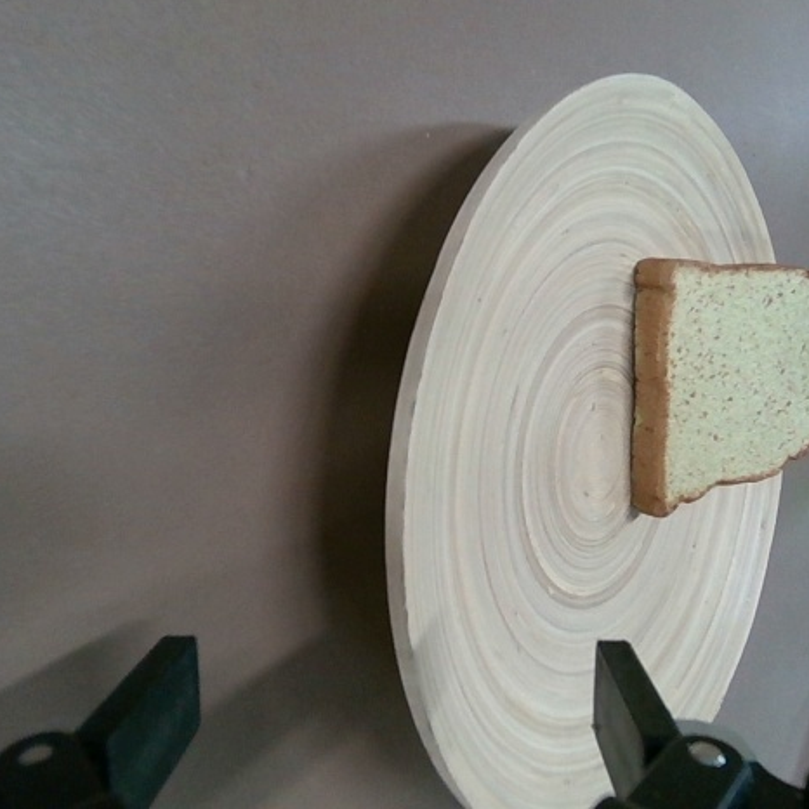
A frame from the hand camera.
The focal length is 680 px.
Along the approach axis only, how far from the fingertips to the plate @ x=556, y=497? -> Roughly 10.7 centimetres.
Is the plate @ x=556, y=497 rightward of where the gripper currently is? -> Yes.
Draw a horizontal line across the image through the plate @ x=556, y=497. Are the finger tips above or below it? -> Below.
